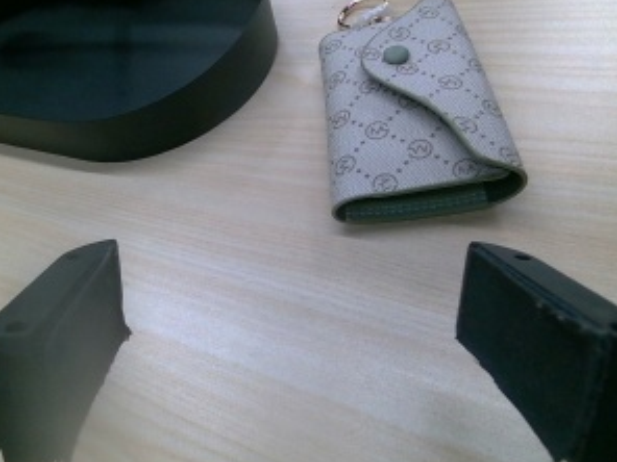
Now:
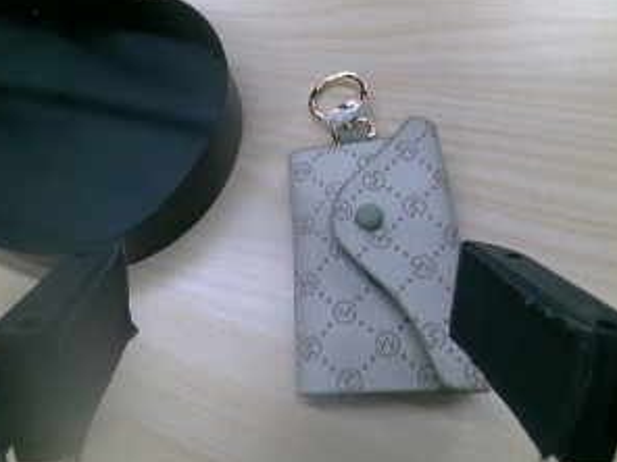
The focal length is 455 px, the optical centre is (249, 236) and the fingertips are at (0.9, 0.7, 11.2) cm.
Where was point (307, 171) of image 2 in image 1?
[337, 44]
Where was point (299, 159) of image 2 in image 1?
[329, 39]
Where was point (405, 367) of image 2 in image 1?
[439, 164]
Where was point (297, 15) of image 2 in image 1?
out of view
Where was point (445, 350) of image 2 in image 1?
[476, 136]
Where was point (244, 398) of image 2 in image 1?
[279, 236]
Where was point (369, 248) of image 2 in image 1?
[397, 75]
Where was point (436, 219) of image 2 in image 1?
[460, 53]
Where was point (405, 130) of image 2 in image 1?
[425, 0]
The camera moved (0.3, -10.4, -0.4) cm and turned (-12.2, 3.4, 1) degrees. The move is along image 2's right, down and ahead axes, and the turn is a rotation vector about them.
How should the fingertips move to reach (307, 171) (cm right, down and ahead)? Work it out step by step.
In image 1: (337, 44)
Lens distortion: small
Without the rotation = (337, 44) rotated by (12.2, -3.4, -1) degrees = (314, -82)
Disparity in y = -82 - 171 = -253 px
Pixels from centre = -82 - 236 = -318 px
Depth = (focal length * move down - pixels from centre * move ahead) / disparity = (455 * (-10.4) - (-318) * (-0.4)) / (-253) = (-4732 - 127.2) / (-253) = -4859.2 / (-253) = 19.2 cm
Right of the camera = (x - centre x) * depth / focal length = (307 - 249) * 19.2 / 455 = 2.4 cm
Down from the camera = (y - centre y) * depth / focal length = (171 - 236) * 19.2 / 455 = -2.7 cm
From the fingertips = (right, down, depth) - fingertips = (2.4, -2.7, 19.2) - (0.9, 0.7, 11.2) = (1.5, -3.4, 8.0) cm
Would the fingertips close on that exact spot? no
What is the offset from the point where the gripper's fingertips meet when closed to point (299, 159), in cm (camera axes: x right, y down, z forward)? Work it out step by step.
In image 1: (329, 39)
Lens distortion: small
Without the rotation = (329, 39) rotated by (12.2, -3.4, -1) degrees = (305, -89)
Disparity in y = -89 - 159 = -248 px
Pixels from centre = -89 - 236 = -325 px
Depth = (focal length * move down - pixels from centre * move ahead) / disparity = (455 * (-10.4) - (-325) * (-0.4)) / (-248) = (-4732 - 130) / (-248) = -4862 / (-248) = 19.6 cm
Right of the camera = (x - centre x) * depth / focal length = (299 - 249) * 19.6 / 455 = 2.2 cm
Down from the camera = (y - centre y) * depth / focal length = (159 - 236) * 19.6 / 455 = -3.3 cm
From the fingertips = (right, down, depth) - fingertips = (2.2, -3.3, 19.6) - (0.9, 0.7, 11.2) = (1.3, -4.0, 8.4) cm
Would the fingertips close on that exact spot? no
